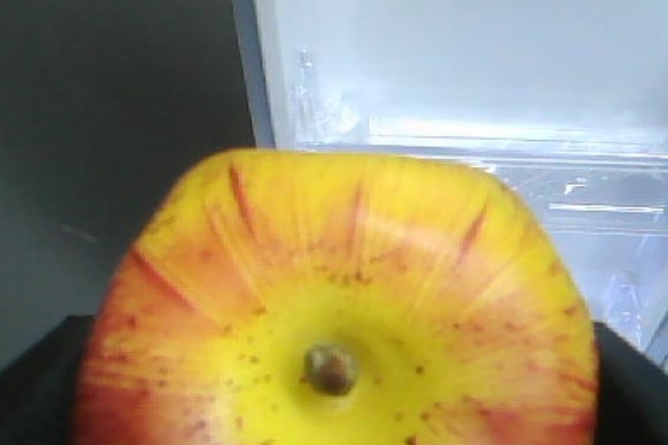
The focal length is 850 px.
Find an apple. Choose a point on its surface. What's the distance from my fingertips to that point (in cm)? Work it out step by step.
Where the fingertips would meet: at (344, 379), depth ≈ 12.0 cm
Apple: at (339, 376), depth ≈ 9.5 cm
Forward = object depth − fingertip depth = 9.5 − 12.0 = -2.5 cm
Right of the fingertips ≈ -0.1 cm
Down from the fingertips ≈ -0.7 cm
Distance = √(forward² + right² + down²) = √((-2.5)² + (-0.1)² + (-0.7)²) = 2.6 cm
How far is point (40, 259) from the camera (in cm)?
133.5
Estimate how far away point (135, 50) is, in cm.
165.3
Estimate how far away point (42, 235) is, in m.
1.34
